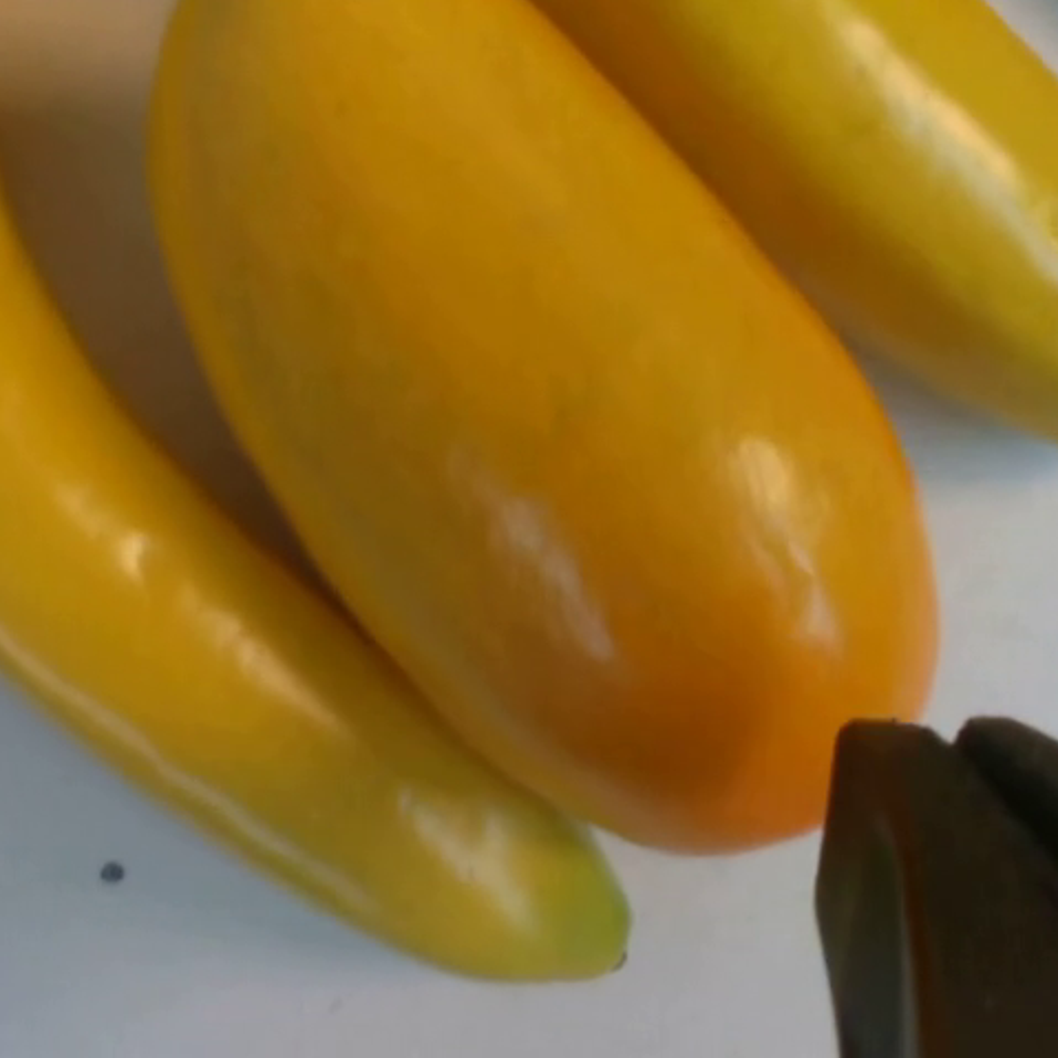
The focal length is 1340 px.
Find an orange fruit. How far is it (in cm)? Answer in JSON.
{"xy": [555, 442], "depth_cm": 12.6}
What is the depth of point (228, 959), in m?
0.204
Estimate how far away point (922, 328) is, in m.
0.165
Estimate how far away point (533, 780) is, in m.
0.149
